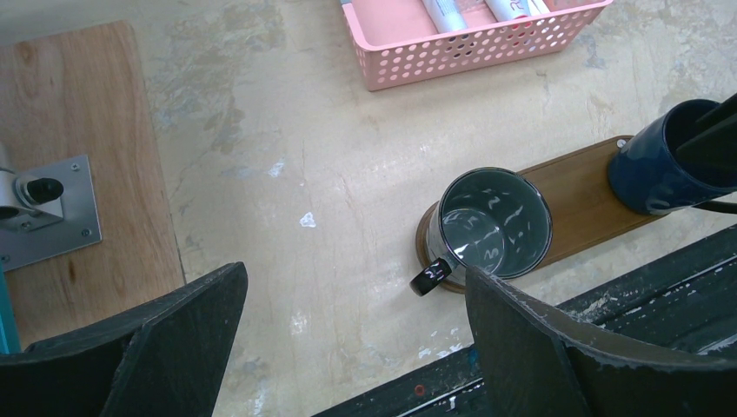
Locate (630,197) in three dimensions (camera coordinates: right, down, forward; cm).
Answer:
(26.4, -1.3, 38.1)

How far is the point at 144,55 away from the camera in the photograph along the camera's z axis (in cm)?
45.2

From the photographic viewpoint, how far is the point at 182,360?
0.319 ft

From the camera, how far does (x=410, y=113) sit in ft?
1.46

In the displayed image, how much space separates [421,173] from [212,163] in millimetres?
234

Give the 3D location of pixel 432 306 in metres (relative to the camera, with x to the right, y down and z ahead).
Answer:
(0.060, 0.098, 0.381)

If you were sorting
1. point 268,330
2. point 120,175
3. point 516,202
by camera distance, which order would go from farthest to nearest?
point 120,175 → point 268,330 → point 516,202

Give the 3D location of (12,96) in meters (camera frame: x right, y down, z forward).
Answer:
(-0.400, -0.126, 0.412)

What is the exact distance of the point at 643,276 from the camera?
1.314ft

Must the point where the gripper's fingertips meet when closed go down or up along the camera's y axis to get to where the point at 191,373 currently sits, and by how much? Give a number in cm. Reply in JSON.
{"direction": "down", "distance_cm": 2.1}

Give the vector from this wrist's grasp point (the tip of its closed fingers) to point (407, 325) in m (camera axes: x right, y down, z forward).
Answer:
(0.041, 0.091, 0.226)

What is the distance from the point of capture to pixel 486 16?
48.9cm

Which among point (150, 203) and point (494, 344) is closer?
point (494, 344)

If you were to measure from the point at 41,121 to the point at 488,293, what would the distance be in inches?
19.98

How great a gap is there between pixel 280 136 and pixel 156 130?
141 mm

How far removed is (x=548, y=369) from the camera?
7.8cm

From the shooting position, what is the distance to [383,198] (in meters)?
0.41

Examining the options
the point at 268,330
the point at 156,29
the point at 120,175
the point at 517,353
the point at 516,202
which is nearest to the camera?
the point at 517,353

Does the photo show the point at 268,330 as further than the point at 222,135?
No

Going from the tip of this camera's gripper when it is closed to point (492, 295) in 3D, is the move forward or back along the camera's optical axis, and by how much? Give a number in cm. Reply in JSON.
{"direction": "back", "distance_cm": 3.5}

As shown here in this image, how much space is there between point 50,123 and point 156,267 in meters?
0.21

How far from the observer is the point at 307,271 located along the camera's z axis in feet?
1.26

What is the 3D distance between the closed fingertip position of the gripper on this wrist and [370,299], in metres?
0.24

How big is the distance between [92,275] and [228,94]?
23.9cm

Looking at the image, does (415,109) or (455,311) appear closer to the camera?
(455,311)

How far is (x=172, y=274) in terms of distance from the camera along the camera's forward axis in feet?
1.20

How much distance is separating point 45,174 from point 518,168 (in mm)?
510
